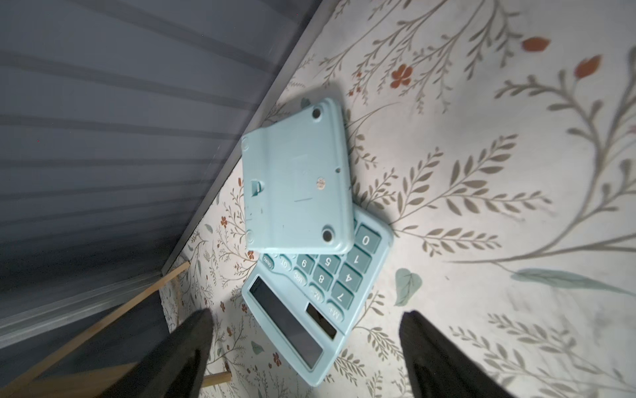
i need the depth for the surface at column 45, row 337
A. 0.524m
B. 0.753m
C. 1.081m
A
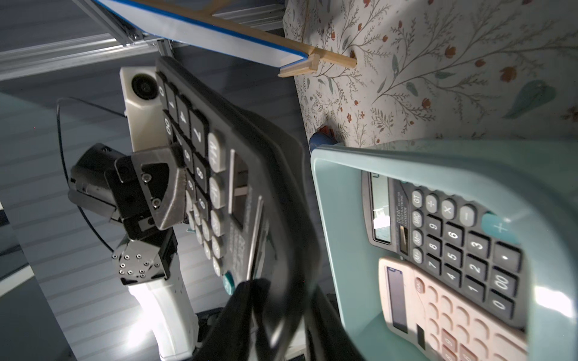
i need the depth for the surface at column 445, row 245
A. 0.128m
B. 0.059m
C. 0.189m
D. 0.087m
C
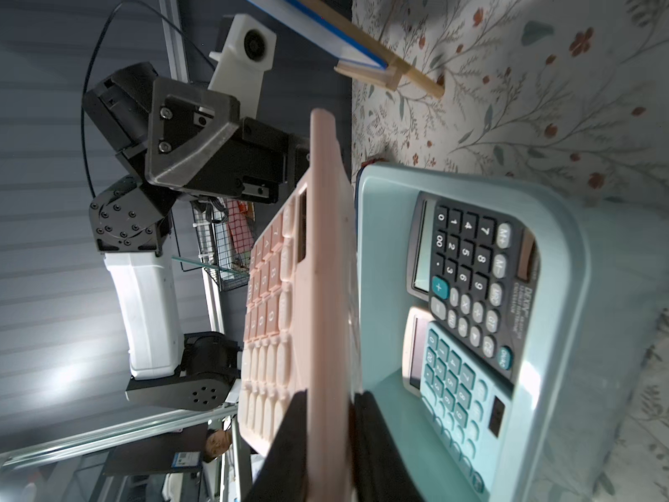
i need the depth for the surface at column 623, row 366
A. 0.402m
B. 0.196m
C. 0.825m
B
